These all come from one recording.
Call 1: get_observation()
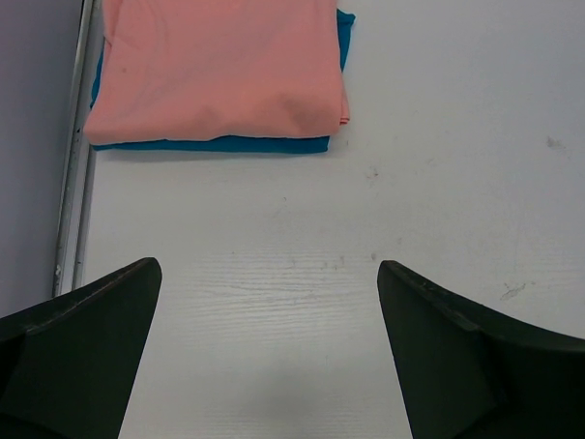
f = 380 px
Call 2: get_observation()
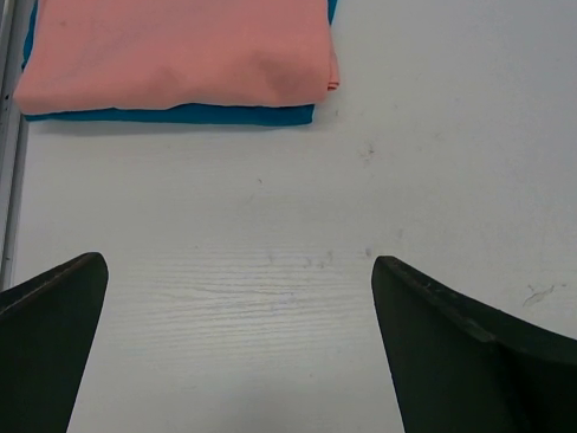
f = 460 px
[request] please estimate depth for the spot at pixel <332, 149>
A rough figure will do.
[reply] 39 cm
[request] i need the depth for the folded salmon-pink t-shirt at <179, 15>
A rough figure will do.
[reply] 34 cm
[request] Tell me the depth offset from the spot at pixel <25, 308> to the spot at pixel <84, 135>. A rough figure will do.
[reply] 28 cm
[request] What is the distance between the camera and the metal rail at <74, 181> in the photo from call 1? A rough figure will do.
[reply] 41 cm
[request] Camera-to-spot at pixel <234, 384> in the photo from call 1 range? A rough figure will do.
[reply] 32 cm
